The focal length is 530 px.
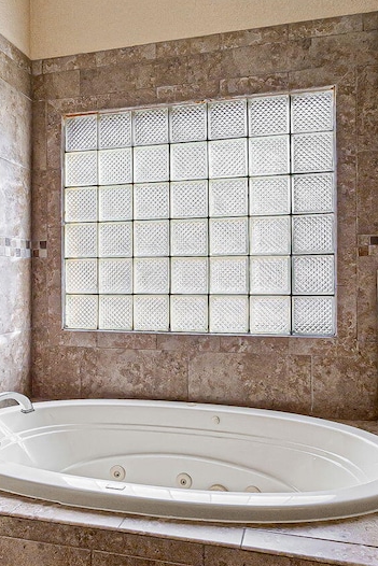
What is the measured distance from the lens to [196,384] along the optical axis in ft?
8.24

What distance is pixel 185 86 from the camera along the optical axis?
2507 millimetres

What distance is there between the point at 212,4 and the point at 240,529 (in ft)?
7.27

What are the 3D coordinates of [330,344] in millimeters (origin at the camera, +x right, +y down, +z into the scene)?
(619, 271, 2377)

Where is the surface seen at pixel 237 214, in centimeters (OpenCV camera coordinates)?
(23, -33, 251)

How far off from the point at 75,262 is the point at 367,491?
1773mm

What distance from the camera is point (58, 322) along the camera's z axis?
271 centimetres

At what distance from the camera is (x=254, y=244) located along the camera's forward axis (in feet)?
8.21

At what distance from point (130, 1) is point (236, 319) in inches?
64.4

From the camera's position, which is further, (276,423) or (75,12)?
(75,12)

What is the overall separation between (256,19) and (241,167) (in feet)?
2.18

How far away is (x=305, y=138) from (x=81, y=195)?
1144mm

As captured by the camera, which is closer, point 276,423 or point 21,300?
point 276,423

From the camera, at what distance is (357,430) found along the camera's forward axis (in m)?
2.03

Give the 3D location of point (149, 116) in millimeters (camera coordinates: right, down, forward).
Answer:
(-201, -830, 2603)

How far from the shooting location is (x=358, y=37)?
7.57ft

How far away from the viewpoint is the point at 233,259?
8.30ft

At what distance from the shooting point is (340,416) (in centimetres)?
236

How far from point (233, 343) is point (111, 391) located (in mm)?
657

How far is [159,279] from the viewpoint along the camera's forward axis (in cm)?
262
